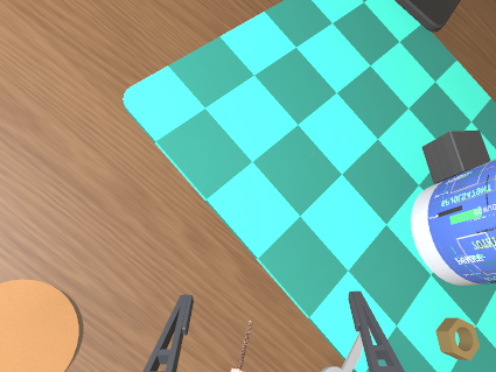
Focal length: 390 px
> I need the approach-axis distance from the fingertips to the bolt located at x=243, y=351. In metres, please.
0.006 metres in the pointing direction.
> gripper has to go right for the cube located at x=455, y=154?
Yes.
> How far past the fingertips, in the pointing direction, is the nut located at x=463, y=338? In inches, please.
1.4 inches or so.
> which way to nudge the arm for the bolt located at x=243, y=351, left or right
My answer: left.
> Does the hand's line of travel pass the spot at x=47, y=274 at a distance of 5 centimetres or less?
No.
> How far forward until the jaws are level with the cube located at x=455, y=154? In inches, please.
About 4.1 inches along the axis.
